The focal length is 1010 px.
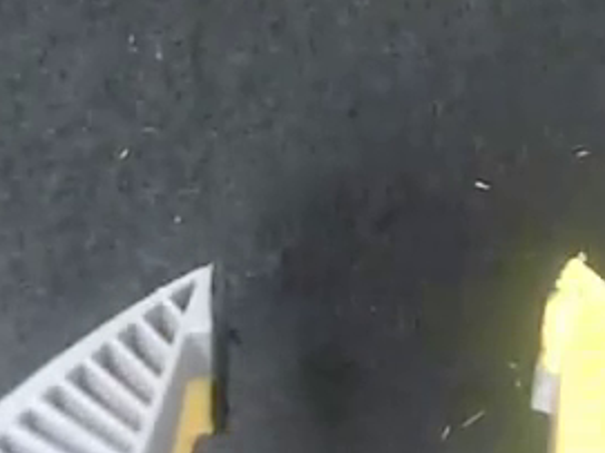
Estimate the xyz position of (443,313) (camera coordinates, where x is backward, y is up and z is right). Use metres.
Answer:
(-0.148, -0.013, 0.020)

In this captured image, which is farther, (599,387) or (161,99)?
(161,99)

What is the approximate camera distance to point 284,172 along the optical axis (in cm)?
14.7

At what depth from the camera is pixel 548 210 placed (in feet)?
0.484

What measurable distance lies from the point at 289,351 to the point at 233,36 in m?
0.046

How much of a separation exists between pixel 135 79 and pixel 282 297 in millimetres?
38

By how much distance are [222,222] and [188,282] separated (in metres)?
0.029

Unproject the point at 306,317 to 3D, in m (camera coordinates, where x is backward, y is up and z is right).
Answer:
(-0.147, -0.013, 0.001)

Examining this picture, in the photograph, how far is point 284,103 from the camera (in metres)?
0.147

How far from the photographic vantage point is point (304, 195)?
0.482ft

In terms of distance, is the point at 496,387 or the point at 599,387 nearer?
the point at 599,387

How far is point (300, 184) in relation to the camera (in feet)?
0.482

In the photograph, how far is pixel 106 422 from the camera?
98mm

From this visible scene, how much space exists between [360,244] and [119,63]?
44mm

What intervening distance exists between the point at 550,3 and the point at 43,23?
0.074 m

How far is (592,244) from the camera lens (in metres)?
0.147

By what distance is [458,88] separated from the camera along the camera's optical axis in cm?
14.7

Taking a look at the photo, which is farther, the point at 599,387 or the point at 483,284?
the point at 483,284

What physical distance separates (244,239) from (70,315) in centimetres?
2.7

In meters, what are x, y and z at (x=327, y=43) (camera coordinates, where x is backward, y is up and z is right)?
(-0.147, 0.027, 0.004)

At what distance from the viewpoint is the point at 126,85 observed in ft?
0.479
